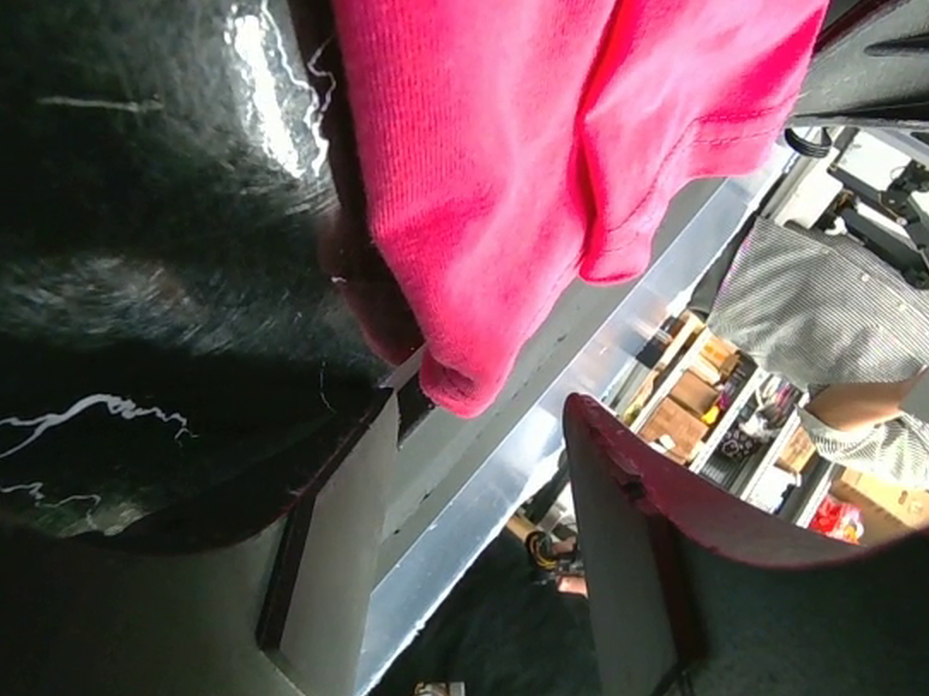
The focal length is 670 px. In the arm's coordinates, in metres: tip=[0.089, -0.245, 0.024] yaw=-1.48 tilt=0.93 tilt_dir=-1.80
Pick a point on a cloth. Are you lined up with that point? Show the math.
Cloth: pixel (557, 62)
Spot straight below the gripper: (467, 400)
Error right in the image ≈ 0.035 m
Error up in the image ≈ 0.066 m
Image right, in the arm's axes = (cos(yaw), sin(yaw)) = (cos(-1.48), sin(-1.48)) = (0.091, -0.996)
Image up, in the arm's axes = (-sin(yaw), cos(yaw)) = (0.996, 0.091)
Move = error right × image right + error up × image up = 0.035 × (0.091, -0.996) + 0.066 × (0.996, 0.091) = (0.069, -0.029) m
Goal = tip + move = (0.089, -0.245) + (0.069, -0.029) = (0.158, -0.274) m
Distance to move = √(0.069² + (-0.029)²) = 0.075 m
Lined up (within 0.02 m)? 0.075 ≥ 0.02, so no
